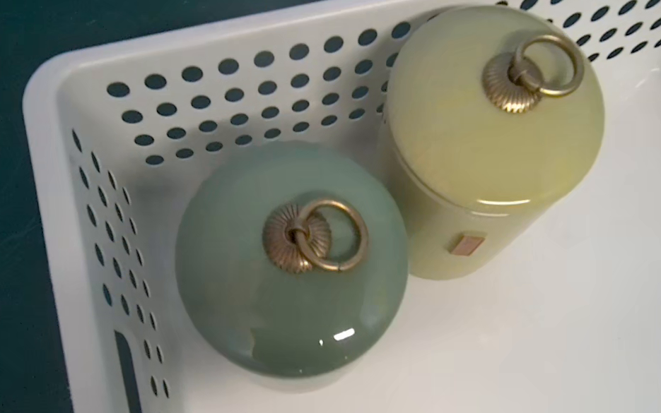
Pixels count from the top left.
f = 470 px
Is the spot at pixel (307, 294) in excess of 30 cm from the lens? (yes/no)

No.

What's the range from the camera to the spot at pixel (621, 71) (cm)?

28.9 cm.

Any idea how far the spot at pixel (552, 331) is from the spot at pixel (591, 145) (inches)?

4.0 in.

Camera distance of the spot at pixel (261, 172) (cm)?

16.5 cm.

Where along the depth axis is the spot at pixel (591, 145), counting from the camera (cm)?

17.5 cm.

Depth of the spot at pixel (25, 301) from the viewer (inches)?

9.0 in.

